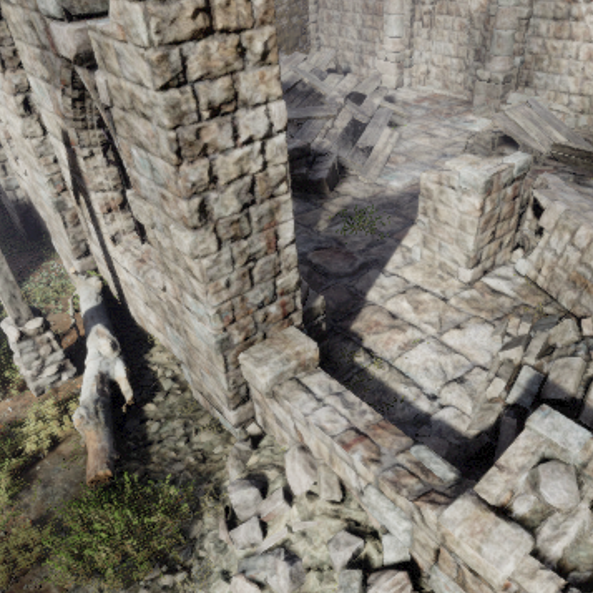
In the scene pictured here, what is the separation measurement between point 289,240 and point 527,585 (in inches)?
171

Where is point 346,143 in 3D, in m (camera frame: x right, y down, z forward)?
(1.43, -4.14, 14.83)

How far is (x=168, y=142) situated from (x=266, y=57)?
1.26 meters

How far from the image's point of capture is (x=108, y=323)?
982 centimetres

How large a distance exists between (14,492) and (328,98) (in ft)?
43.7

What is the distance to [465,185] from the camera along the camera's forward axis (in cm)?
865

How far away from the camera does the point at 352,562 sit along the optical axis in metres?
5.39

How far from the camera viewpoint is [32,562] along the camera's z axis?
6095mm

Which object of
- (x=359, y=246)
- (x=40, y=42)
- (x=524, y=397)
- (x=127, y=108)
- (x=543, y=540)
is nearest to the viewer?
(x=543, y=540)

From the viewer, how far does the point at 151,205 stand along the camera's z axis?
6144mm

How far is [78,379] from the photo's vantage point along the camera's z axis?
9164 mm

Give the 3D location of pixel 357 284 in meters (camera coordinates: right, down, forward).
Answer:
(1.18, -0.19, 9.91)

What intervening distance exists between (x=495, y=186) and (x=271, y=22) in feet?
16.6

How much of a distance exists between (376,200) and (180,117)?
841 cm

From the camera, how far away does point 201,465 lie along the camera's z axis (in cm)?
710

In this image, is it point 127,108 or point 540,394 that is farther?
point 540,394

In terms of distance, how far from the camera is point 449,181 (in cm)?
895

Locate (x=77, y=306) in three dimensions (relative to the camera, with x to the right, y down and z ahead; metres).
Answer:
(-4.34, 0.24, 11.03)

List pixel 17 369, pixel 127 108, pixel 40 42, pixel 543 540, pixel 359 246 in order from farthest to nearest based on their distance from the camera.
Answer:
pixel 359 246, pixel 17 369, pixel 40 42, pixel 127 108, pixel 543 540

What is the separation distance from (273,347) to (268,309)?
1.60 ft

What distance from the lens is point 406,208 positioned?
1236cm

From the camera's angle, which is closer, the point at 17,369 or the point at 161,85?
the point at 161,85

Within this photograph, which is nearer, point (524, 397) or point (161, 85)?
point (161, 85)
